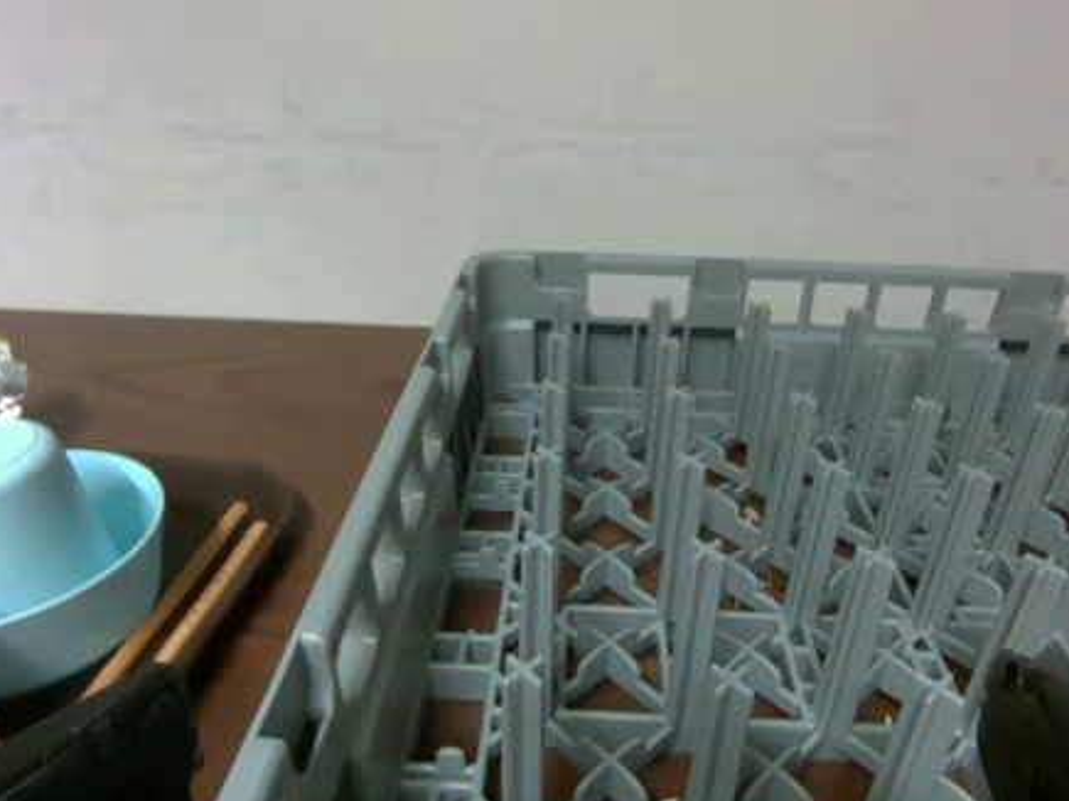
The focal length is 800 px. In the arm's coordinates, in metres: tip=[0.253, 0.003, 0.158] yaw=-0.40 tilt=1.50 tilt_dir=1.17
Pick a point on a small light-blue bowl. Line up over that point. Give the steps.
Small light-blue bowl: at (13, 654)
Going straight down, the gripper lands: below the picture
Offset right in the picture ≈ -0.196 m
Offset up in the picture ≈ 0.140 m
Picture right, in the arm's axes = (cos(yaw), sin(yaw)) = (cos(-0.40), sin(-0.40)) = (0.921, -0.389)
Picture up, in the arm's axes = (-sin(yaw), cos(yaw)) = (0.389, 0.921)
Move = offset right × picture right + offset up × picture up = -0.196 × (0.921, -0.389) + 0.140 × (0.389, 0.921) = (-0.126, 0.205) m
Goal = tip + move = (0.253, 0.003) + (-0.126, 0.205) = (0.127, 0.208) m
Distance to move = √((-0.126)² + 0.205²) = 0.241 m
Lined up before moving (within 0.02 m)? 0.241 ≥ 0.02, so no
